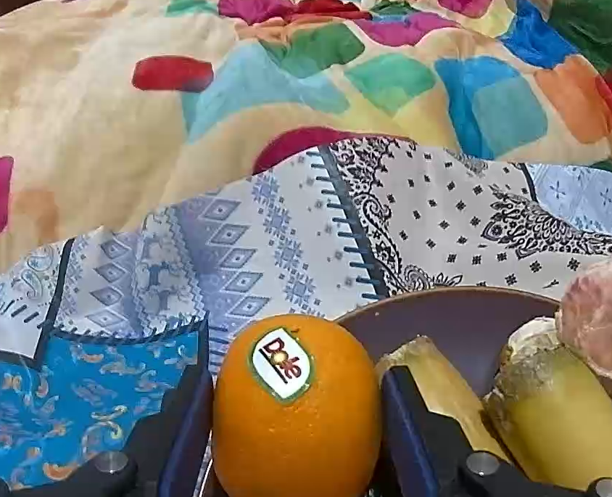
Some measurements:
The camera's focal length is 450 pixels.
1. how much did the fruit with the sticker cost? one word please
unknown
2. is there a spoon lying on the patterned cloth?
no, there's no spoon on the cloth.
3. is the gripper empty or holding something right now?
it's holding an orange between its two fingers.
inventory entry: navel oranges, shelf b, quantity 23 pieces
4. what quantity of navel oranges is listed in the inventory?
23 pieces
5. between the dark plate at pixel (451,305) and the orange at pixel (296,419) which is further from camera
the dark plate
